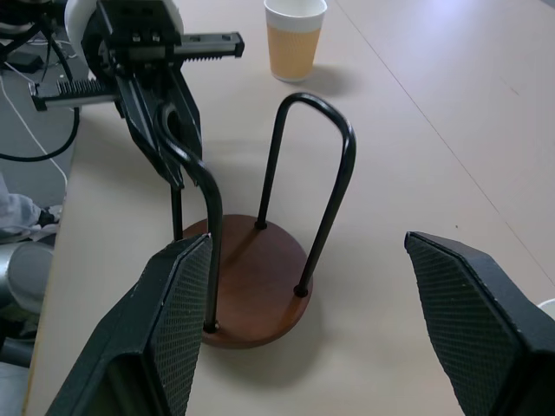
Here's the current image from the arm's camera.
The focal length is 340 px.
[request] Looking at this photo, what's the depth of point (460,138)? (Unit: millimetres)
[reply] 373 millimetres
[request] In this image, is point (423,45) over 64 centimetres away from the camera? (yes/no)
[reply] No
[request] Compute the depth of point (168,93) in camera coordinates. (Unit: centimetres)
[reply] 18.6 centimetres
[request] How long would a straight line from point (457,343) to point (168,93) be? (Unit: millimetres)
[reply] 175 millimetres
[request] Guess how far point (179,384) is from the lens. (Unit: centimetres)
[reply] 7.0 centimetres
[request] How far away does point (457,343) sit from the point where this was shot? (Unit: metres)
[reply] 0.075 metres
